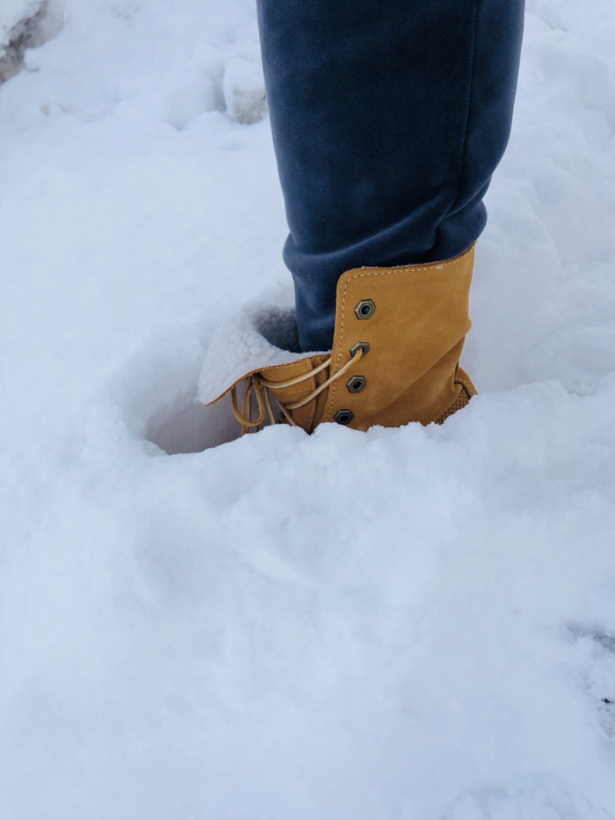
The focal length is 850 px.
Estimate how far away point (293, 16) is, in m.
0.547
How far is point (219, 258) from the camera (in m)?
0.897
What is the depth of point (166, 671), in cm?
58.2
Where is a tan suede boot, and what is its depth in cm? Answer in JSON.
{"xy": [364, 354], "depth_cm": 67.7}
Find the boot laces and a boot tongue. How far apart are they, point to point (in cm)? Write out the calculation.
Boot laces: pixel (266, 389), depth: about 72.0 cm
Boot tongue: pixel (249, 349), depth: about 69.7 cm
Offset across the image: about 3.5 cm
Depth offset = 72.0 - 69.7 = 2.3 cm
Total distance = sqrt(offset across the image^2 + depth offset^2) = sqrt(3.5^2 + 2.3^2) = 4.2 cm
